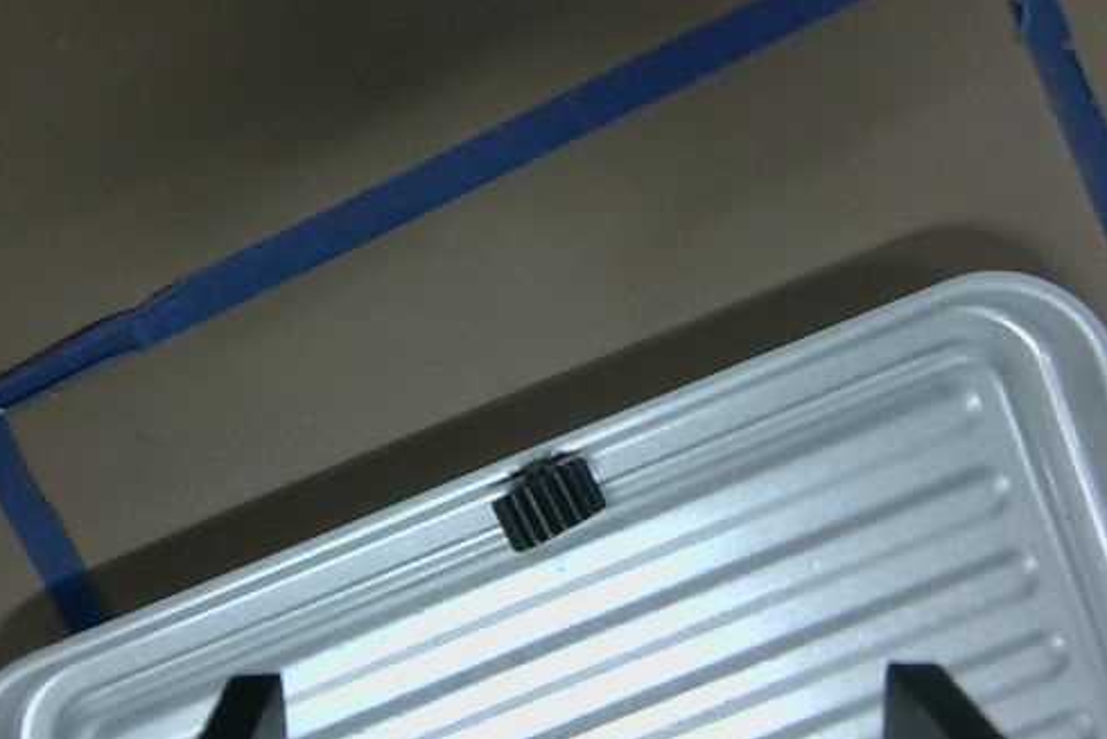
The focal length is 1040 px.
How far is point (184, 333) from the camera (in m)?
0.222
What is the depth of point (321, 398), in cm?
22.4
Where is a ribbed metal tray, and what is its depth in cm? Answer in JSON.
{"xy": [902, 435], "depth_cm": 22.3}
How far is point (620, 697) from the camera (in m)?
0.226
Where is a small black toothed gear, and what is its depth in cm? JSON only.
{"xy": [550, 507], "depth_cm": 21.7}
